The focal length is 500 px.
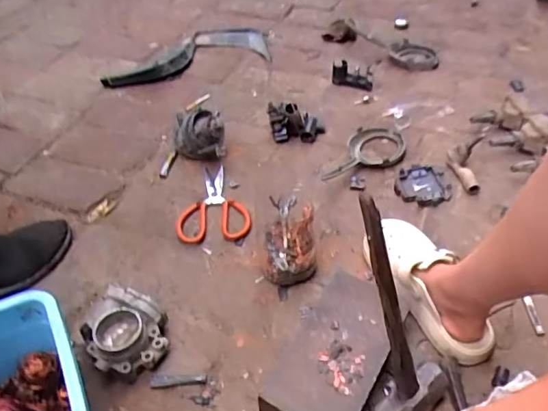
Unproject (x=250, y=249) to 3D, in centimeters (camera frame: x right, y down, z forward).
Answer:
(-3.9, 7.4, 85.7)

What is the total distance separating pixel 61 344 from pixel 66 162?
0.524 metres

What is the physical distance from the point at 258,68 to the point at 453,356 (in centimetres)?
81.2

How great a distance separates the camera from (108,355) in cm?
67.5

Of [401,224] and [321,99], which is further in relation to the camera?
[321,99]

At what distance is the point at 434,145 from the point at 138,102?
0.657 metres

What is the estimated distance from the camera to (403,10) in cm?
147.2

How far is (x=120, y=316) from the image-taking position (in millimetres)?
720

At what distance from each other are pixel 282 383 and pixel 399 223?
33.1 cm

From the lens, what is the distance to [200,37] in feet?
4.248

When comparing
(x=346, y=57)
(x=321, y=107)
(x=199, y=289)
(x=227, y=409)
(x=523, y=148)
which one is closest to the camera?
(x=227, y=409)

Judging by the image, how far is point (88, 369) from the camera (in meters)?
0.715

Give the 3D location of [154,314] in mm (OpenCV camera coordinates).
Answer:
(-169, 155, 723)

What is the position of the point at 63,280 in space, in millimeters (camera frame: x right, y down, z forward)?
(-341, 121, 828)

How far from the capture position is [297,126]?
1.042 m

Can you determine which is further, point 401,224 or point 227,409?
point 401,224

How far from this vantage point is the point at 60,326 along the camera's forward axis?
0.594 meters

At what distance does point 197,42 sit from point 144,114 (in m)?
0.287

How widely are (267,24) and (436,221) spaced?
2.690ft

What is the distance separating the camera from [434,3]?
1.498 m

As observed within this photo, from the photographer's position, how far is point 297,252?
77.7 centimetres

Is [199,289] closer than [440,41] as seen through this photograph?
Yes

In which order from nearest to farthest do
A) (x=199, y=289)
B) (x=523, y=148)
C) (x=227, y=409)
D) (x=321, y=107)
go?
(x=227, y=409) → (x=199, y=289) → (x=523, y=148) → (x=321, y=107)
